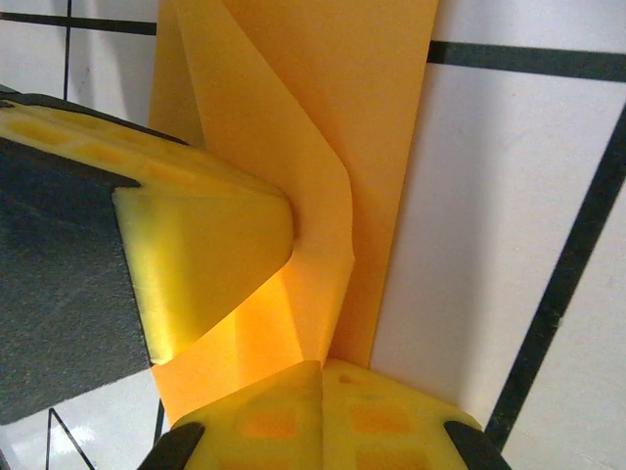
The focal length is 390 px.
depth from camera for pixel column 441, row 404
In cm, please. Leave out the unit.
6.7
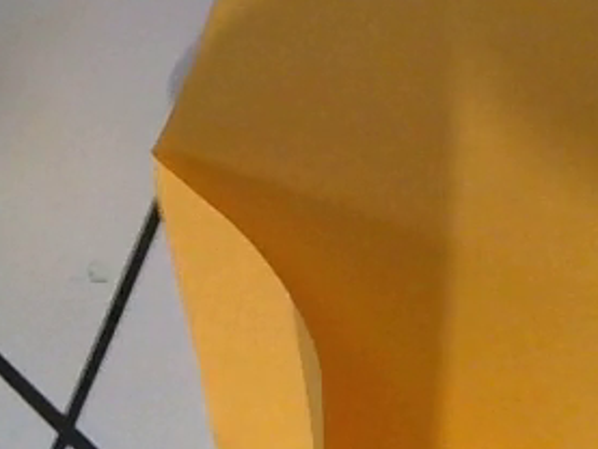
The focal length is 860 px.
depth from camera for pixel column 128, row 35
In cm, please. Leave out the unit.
16.8
